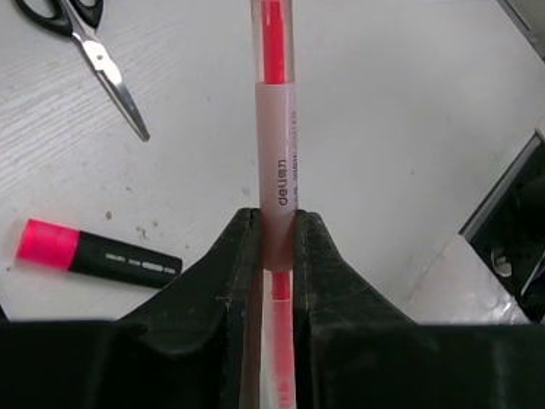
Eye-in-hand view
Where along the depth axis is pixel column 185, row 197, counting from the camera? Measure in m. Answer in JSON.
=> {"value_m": 0.433}
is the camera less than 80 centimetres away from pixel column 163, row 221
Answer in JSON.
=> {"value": true}
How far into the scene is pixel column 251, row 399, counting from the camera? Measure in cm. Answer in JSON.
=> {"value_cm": 9.4}
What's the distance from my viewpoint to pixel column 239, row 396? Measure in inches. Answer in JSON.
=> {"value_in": 3.1}
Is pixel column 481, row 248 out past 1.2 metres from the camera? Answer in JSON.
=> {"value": false}
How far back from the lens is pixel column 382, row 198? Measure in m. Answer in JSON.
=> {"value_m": 0.517}
